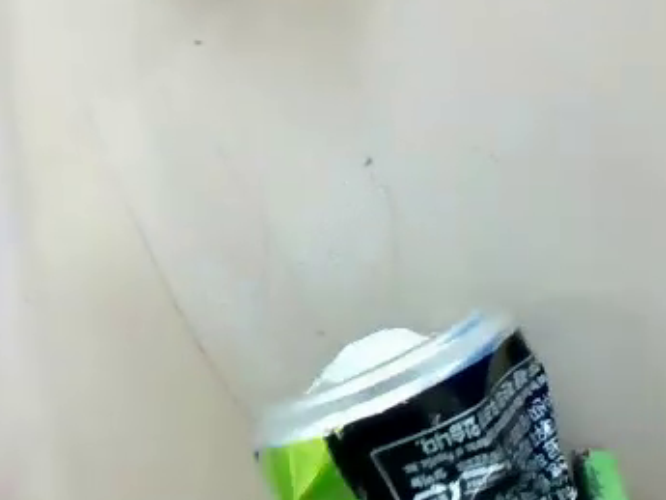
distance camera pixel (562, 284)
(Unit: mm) Looks like 160 millimetres.
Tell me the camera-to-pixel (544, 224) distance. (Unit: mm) It's 161 millimetres away.
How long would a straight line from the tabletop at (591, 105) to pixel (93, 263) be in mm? Roughly 130 millimetres in a straight line.
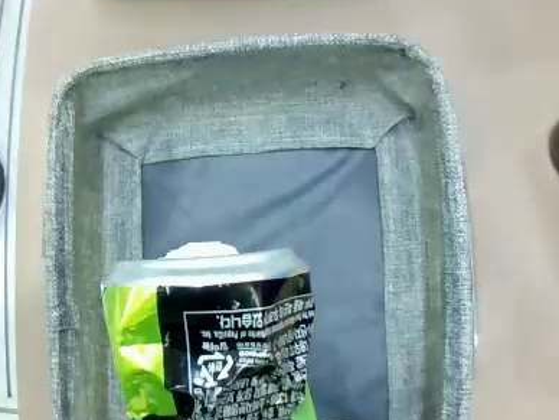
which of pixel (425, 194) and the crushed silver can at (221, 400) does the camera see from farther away Pixel (425, 194) lies farther out.
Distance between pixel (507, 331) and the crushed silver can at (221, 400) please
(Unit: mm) That's roughly 286 millimetres.
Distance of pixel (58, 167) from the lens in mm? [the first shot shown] About 174 millimetres from the camera.
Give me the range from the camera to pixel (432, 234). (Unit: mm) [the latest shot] I'd estimate 307 millimetres.
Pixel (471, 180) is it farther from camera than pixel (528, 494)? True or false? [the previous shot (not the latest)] True
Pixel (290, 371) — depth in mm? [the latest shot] That's 111 millimetres.
